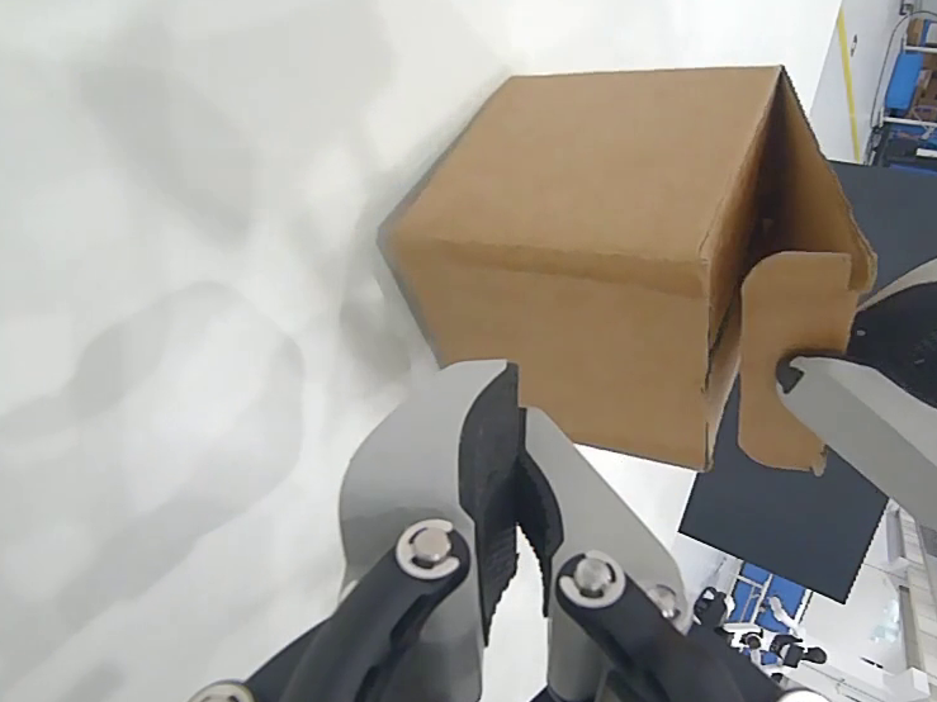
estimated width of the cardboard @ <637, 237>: 12.1 cm.
